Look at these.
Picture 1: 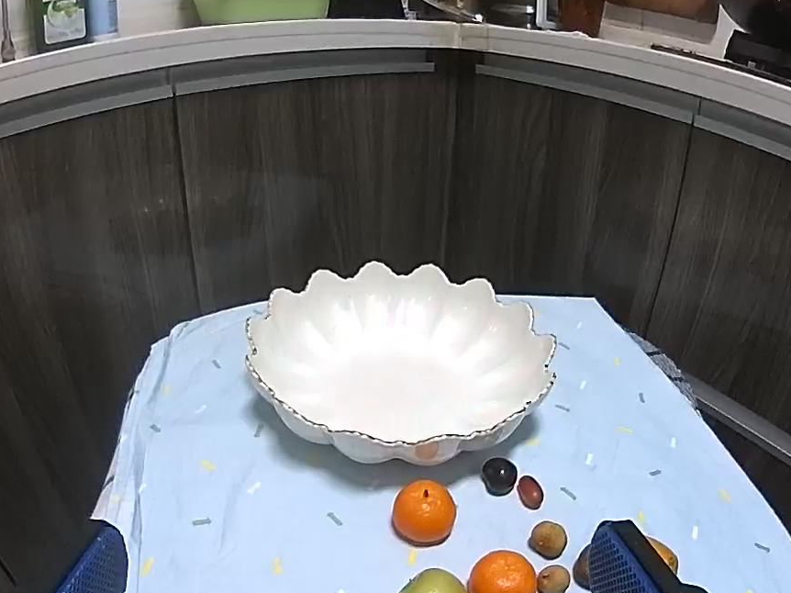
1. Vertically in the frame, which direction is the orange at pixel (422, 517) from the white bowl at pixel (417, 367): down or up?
Down
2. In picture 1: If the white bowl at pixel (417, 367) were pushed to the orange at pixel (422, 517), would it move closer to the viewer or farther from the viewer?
Closer
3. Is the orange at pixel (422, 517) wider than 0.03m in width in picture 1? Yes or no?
Yes
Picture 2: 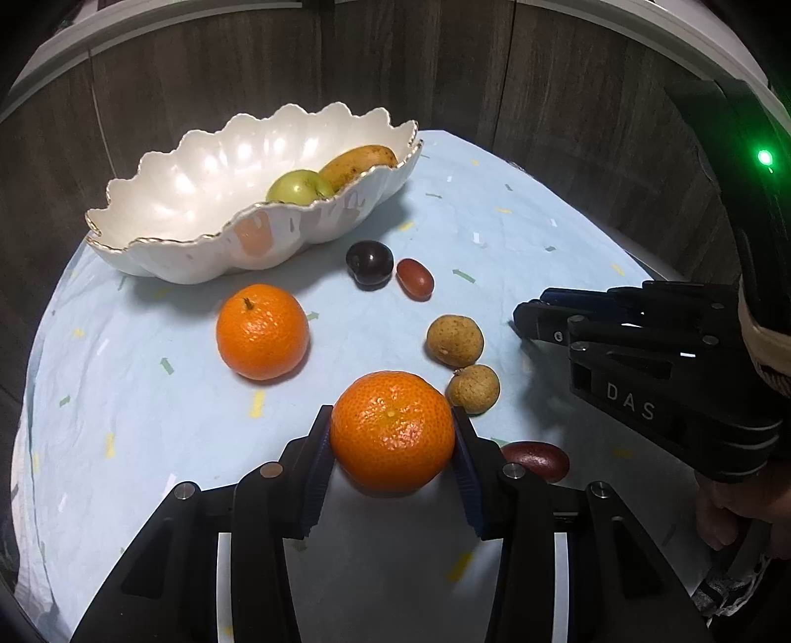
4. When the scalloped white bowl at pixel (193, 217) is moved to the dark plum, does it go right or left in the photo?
Right
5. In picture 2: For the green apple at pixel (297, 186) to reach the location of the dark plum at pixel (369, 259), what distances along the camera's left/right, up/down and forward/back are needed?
0.045m to the right; 0.049m down; 0.003m forward
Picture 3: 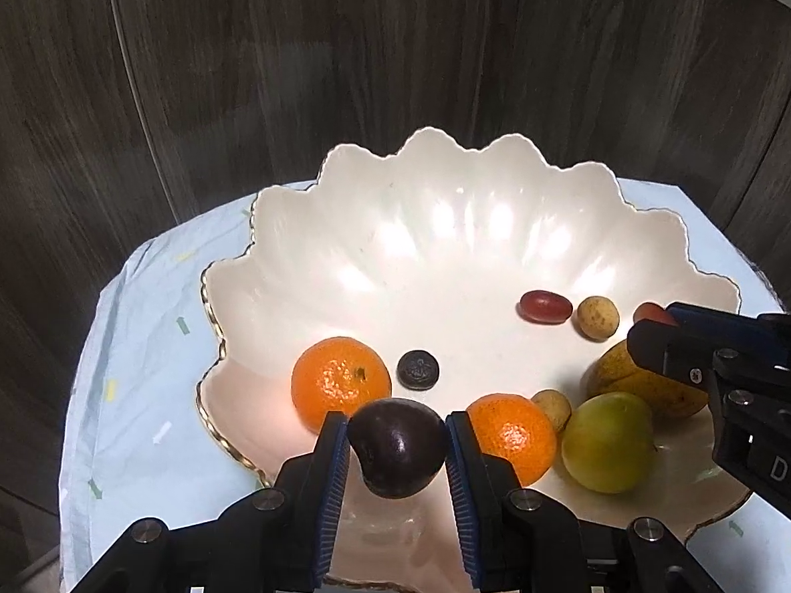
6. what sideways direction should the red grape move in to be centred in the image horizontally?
Left
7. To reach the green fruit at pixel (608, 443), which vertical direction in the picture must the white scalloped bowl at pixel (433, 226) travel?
Down
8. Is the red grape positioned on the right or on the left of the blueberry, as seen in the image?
Right
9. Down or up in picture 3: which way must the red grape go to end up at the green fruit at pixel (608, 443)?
Down
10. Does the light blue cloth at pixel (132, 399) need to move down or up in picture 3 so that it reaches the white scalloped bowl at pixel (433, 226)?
Up
